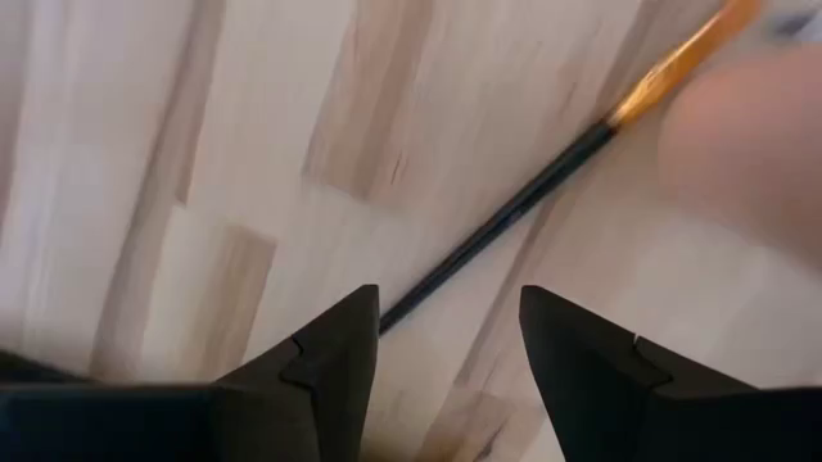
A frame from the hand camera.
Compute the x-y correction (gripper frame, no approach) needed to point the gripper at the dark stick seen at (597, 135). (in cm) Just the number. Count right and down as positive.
[+5.6, -3.8]
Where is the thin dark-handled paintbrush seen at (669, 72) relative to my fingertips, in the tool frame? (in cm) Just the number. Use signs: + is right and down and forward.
[+7.9, -6.0, +5.8]
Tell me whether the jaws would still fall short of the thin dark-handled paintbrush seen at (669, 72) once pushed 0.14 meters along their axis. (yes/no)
no
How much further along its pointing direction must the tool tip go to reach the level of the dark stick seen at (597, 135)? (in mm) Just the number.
57
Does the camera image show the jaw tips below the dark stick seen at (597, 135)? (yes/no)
yes
